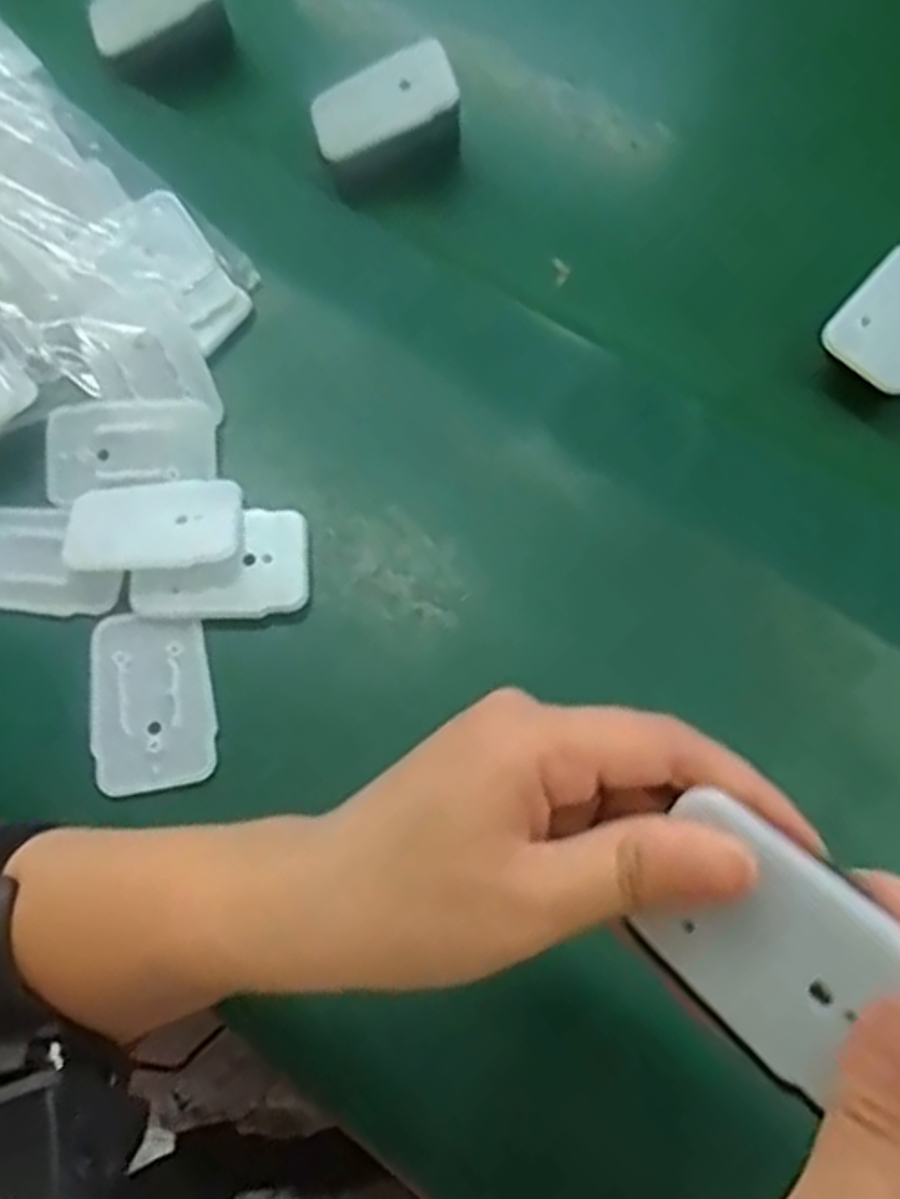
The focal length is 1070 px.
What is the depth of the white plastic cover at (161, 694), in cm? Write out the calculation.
Opposite edges: (134, 614), (134, 796)
Physical size ≈ 6.9 cm
Size in pixels = 796 − 614 = 182 px
Depth = focal length × physical size / size in pixels = 1070 × 6.9 / 182 = 40.6 cm
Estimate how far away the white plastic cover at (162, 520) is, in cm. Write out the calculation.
Opposite edges: (65, 530), (242, 521)
Physical size ≈ 7.1 cm
Size in pixels = √((242 − 65)² + (530 − 521)²) = 177 px
Depth = focal length × physical size / size in pixels = 1070 × 7.1 / 177 = 42.9 cm
